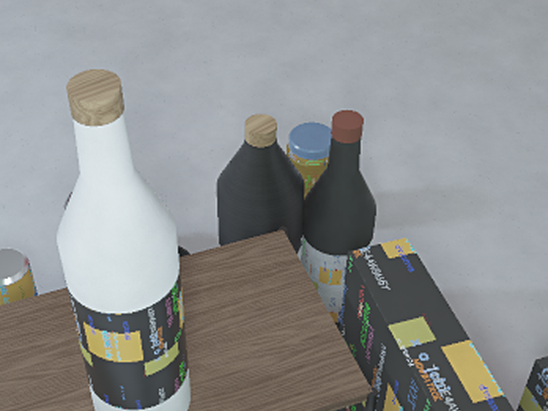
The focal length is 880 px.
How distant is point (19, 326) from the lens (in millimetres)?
734

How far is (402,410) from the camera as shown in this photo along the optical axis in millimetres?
716

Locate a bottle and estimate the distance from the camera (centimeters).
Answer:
(122, 273), 53.1 centimeters

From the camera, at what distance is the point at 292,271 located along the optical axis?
2.573 feet

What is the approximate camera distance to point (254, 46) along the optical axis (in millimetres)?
1465

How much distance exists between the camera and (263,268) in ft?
2.579

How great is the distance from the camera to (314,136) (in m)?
1.082

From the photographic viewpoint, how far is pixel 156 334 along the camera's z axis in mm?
584

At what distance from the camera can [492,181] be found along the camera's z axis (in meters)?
1.235
